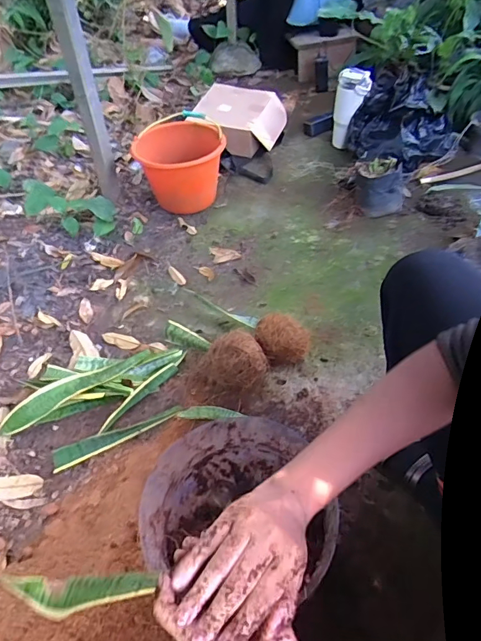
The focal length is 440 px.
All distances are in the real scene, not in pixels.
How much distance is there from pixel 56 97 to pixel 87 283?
0.927 m

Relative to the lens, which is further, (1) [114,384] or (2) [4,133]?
(2) [4,133]

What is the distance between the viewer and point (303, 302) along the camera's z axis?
1067 millimetres

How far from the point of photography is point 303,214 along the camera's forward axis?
1.286m

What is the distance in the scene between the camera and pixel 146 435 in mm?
887

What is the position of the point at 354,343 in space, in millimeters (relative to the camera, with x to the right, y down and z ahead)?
(253, 50, 977)

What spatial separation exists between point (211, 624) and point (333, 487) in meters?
0.156

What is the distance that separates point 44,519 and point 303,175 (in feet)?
3.814

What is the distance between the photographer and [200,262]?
47.11 inches

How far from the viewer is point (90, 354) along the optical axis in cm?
103.9

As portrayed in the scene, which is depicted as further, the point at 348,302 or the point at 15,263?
the point at 15,263

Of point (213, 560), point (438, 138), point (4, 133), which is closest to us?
point (213, 560)

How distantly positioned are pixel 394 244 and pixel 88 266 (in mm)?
817

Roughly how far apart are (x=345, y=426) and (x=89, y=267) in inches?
37.33

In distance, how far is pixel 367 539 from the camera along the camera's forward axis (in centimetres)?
72.8

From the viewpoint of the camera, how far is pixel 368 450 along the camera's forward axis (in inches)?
16.89

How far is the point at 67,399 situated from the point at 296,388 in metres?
0.479

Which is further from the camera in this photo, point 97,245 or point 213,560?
point 97,245

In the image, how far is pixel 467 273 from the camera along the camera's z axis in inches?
22.68

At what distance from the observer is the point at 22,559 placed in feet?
2.487

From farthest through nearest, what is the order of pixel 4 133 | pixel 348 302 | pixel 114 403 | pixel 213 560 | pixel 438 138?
pixel 4 133 > pixel 438 138 > pixel 348 302 > pixel 114 403 > pixel 213 560

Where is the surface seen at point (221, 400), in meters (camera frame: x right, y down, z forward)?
(-0.038, 0.166, 0.925)

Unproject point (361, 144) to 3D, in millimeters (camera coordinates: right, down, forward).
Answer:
(370, -538, 1343)
